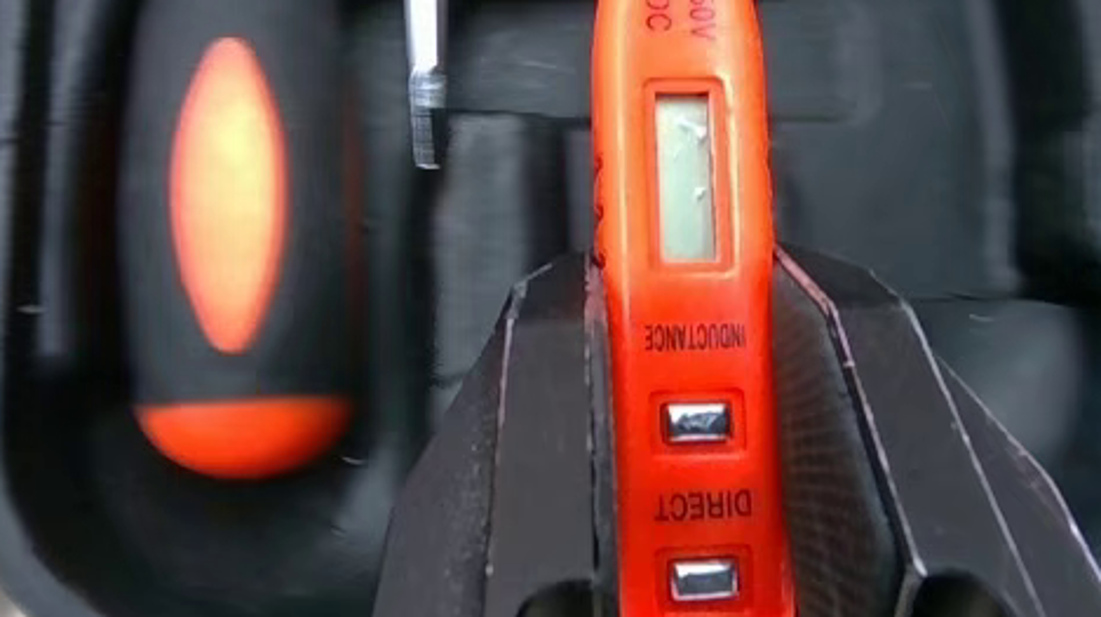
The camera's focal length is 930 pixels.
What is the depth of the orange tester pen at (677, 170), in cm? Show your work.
Physical size: about 1.7 cm
Edge pixels: (597, 175), (769, 166)
Size in the image = sqrt((769 - 597)^2 + (175 - 166)^2) = 172 px
Depth = focal length * physical size / size in the image = 930 * 1.7 / 172 = 9.2 cm
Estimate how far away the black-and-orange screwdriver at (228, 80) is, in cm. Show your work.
Physical size: about 2.3 cm
Edge pixels: (129, 83), (340, 77)
Size in the image = sqrt((340 - 129)^2 + (83 - 77)^2) = 211 px
Depth = focal length * physical size / size in the image = 930 * 2.3 / 211 = 10.1 cm
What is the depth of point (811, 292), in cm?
8.3
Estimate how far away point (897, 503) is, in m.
0.060
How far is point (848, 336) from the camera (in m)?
0.075
